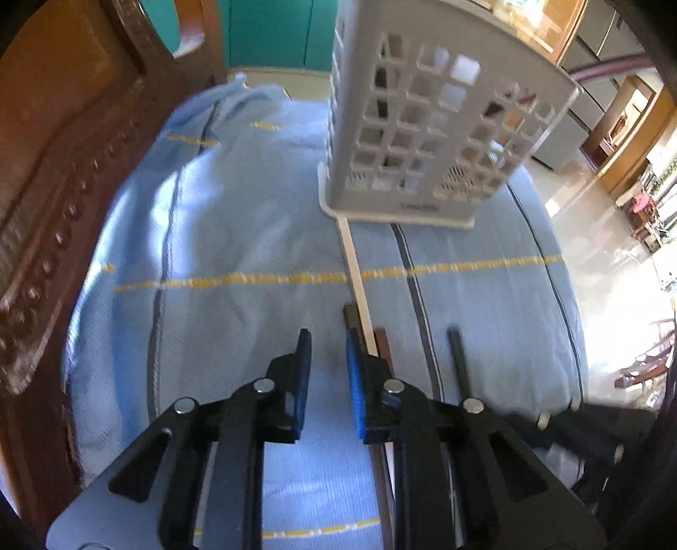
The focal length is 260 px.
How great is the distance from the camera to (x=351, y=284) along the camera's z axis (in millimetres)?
152

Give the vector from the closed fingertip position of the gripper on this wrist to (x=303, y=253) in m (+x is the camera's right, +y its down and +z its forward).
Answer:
(-0.014, -0.047, 0.024)

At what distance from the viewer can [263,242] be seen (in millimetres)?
152

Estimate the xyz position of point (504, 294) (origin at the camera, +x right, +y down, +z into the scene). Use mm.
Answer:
(136, 16, 167)

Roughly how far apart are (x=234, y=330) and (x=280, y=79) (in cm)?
139.5

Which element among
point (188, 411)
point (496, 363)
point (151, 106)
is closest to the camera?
point (188, 411)

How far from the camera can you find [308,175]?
18.1 cm

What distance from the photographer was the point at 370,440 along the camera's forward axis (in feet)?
0.206

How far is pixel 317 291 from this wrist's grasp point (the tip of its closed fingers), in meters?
0.030

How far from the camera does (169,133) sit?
161mm

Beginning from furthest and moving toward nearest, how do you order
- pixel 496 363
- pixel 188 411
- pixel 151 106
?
pixel 496 363 → pixel 151 106 → pixel 188 411

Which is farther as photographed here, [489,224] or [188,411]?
[489,224]

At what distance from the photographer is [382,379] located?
0.083m

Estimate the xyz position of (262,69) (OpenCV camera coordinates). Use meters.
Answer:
(-0.355, -1.113, 1.058)

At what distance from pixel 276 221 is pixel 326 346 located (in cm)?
8.3

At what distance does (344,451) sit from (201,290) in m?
0.115

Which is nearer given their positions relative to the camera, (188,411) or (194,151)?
(188,411)

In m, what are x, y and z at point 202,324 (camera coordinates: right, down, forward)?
(-0.066, 0.026, 0.125)

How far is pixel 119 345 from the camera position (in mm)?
106

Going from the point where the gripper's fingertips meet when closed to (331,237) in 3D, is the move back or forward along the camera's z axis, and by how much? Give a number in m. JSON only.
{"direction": "forward", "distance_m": 0.033}

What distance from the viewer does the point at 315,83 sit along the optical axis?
3.526 feet

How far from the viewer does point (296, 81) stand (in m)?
1.055

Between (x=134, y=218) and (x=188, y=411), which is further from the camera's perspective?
(x=134, y=218)

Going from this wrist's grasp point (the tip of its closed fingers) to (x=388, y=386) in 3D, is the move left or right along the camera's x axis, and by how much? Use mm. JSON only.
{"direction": "right", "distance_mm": 20}

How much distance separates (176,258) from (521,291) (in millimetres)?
252

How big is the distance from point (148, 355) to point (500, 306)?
0.229 meters

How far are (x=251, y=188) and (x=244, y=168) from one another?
20mm
